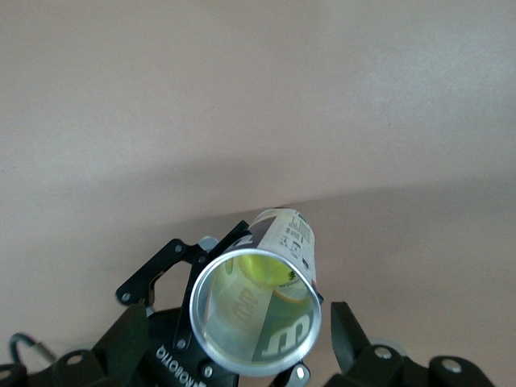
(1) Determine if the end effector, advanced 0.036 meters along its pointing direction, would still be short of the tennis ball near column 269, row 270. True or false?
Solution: True
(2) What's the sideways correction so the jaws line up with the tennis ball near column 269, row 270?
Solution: 0.8 inches right
